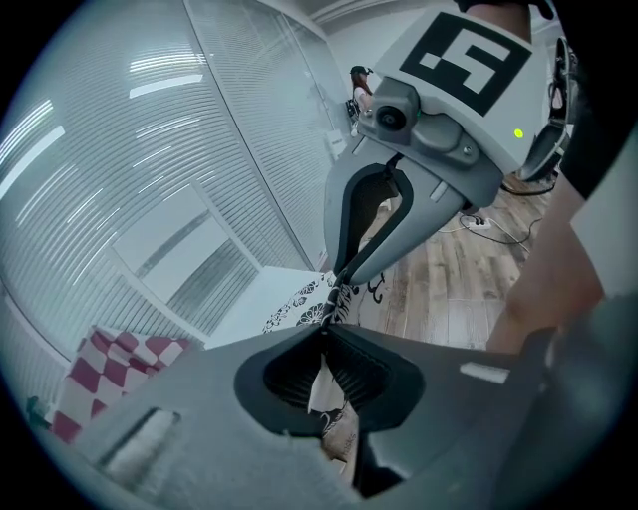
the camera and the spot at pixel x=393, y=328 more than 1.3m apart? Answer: no
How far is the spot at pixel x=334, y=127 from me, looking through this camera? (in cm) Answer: 126.4cm or so.
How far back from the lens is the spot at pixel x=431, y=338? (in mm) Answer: It's 540mm away.
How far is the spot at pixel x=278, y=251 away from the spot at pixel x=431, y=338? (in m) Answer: 0.905m or so.
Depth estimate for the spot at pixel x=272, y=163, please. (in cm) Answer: 74.1cm, roughly.
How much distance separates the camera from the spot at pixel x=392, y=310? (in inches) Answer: Somewhere near 28.5in.
